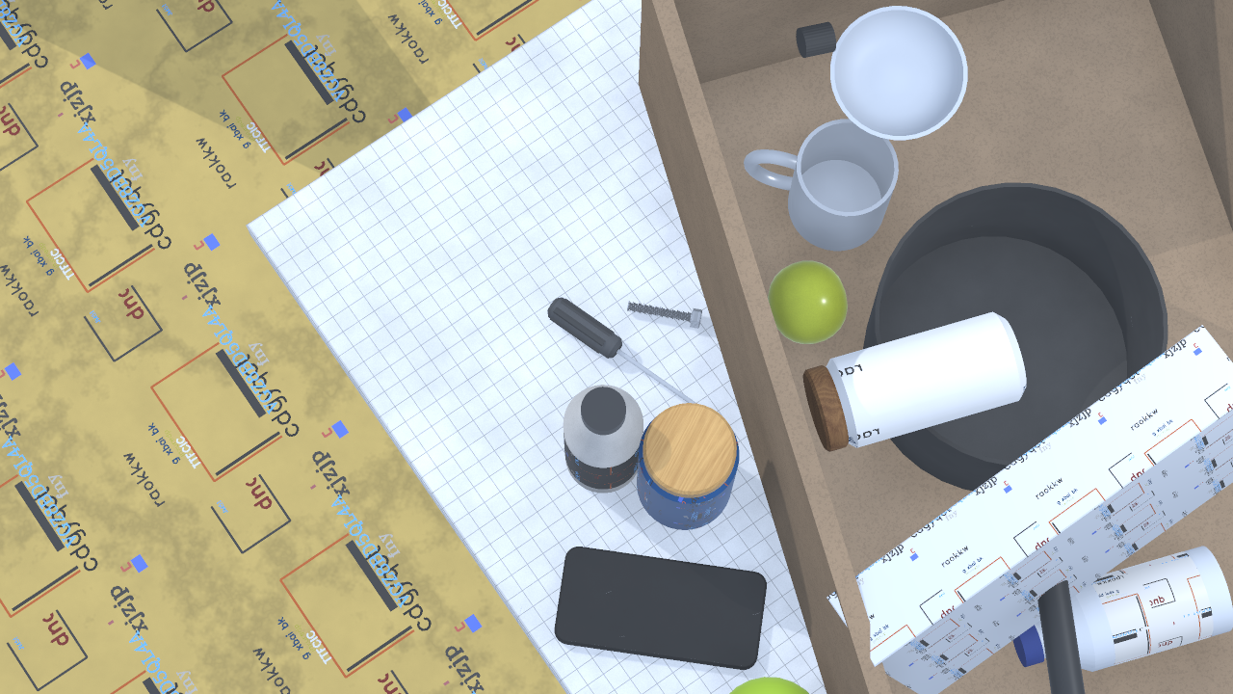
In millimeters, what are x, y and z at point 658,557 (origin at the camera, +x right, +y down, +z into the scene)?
(30, 150, 1843)

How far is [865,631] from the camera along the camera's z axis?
1610 mm

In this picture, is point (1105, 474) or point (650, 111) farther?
point (650, 111)

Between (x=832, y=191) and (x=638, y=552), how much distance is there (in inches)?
11.93

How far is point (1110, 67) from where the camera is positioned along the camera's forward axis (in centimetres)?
193.1

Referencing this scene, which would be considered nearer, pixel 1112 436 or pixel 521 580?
pixel 1112 436

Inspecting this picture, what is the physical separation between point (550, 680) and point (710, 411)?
42.53 inches

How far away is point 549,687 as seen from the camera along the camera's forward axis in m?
2.761

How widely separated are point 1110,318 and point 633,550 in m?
0.385

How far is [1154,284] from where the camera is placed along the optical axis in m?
1.774

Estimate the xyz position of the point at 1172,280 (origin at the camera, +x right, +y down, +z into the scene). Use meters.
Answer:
(0.406, -0.049, 1.891)

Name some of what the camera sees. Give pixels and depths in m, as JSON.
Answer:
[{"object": "bolt", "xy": [668, 313], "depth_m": 1.876}, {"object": "bottle", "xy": [602, 438], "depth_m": 1.727}]

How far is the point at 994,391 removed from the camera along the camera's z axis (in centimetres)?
170.0

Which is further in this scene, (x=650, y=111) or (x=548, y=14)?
(x=548, y=14)

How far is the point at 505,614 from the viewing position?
2780 mm

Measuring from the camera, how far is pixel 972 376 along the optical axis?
5.555 ft

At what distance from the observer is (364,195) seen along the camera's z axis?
6.255 ft

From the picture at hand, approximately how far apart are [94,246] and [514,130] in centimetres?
108.2
